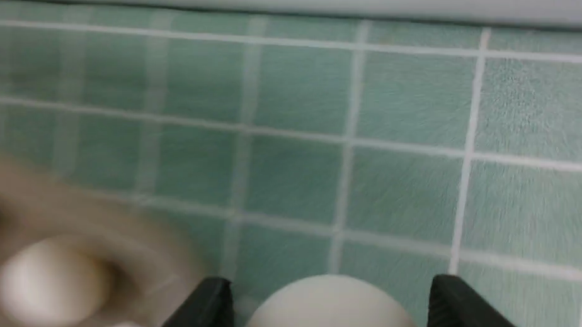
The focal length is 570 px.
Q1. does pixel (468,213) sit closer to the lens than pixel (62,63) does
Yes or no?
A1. yes

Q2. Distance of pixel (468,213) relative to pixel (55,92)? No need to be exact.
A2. 9 inches

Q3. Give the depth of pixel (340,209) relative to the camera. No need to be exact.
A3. 10 inches

